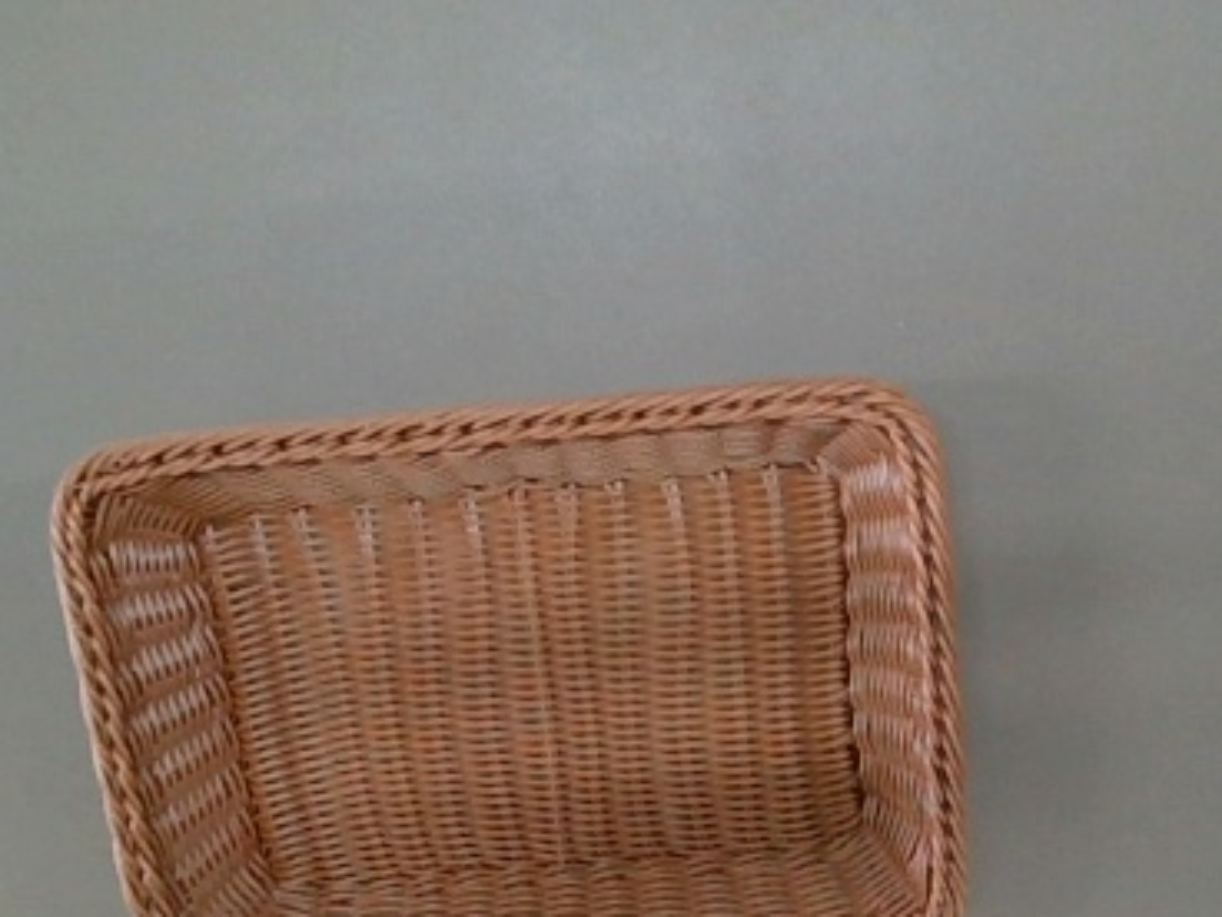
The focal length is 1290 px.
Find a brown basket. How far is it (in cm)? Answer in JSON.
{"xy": [486, 702], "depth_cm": 56.5}
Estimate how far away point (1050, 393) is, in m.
0.54
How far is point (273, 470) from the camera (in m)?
0.50
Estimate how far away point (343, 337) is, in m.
0.54
